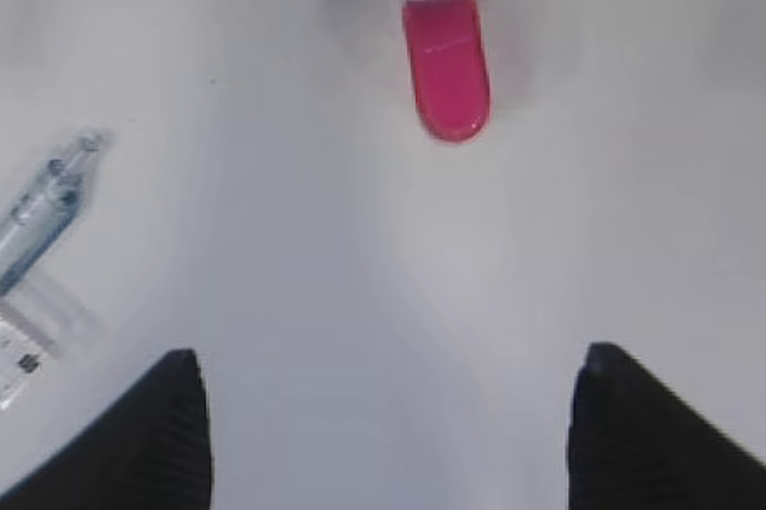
(1) In image terms, which way, left or right, should the gripper shift to go from the pink sharpener near <440, 24> over to the pen near <50, 201>?
[A] left
[B] right
Solution: A
(2) Which side of the pink sharpener near <440, 24> needs a block so the pen near <50, 201> can't slide sideways into it, left or right, from the camera's view?
[A] right
[B] left
Solution: B
